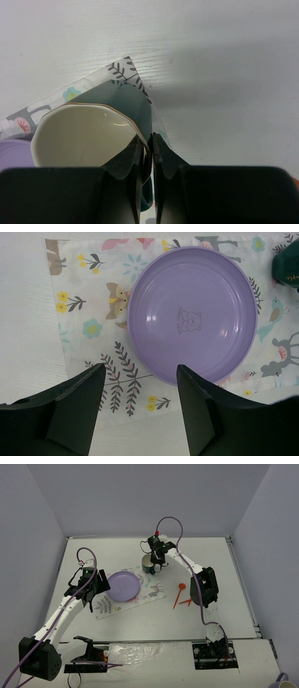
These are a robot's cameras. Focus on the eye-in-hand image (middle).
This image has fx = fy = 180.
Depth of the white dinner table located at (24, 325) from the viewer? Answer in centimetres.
~23.2 cm
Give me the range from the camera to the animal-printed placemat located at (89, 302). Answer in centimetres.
~24.5 cm
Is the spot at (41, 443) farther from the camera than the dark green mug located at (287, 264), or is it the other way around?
The dark green mug located at (287, 264)
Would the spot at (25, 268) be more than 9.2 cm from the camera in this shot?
Yep
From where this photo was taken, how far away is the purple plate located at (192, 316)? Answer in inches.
~10.9 in
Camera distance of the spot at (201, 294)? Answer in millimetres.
~275 mm
